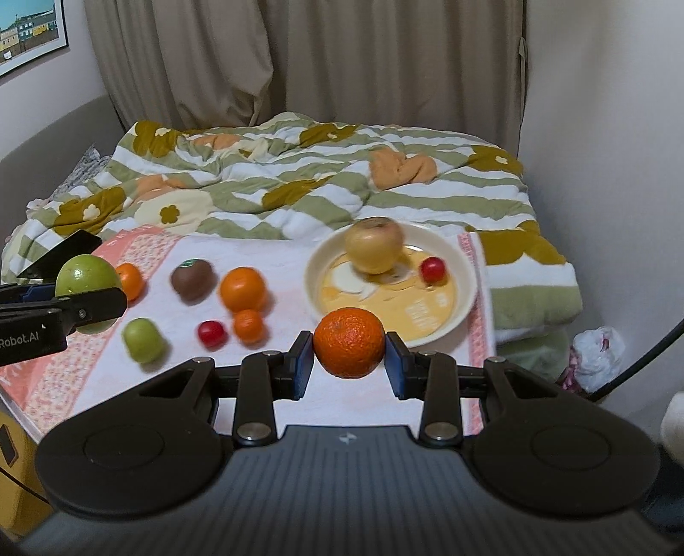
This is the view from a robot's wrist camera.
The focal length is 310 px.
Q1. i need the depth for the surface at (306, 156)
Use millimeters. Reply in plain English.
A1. Looking through the camera, the surface at (306, 156) is about 1073 mm away.

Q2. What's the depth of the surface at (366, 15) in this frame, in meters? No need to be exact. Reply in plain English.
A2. Looking through the camera, the surface at (366, 15) is about 1.05 m away.

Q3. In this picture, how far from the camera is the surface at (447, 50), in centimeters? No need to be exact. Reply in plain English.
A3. The camera is separated from the surface at (447, 50) by 110 cm.

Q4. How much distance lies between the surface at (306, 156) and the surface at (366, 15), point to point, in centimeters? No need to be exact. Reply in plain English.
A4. Measured point to point, the surface at (306, 156) and the surface at (366, 15) are 71 cm apart.

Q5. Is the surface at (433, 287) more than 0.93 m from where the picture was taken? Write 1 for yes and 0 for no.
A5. 0

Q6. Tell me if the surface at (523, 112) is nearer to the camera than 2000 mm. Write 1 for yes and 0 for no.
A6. 1

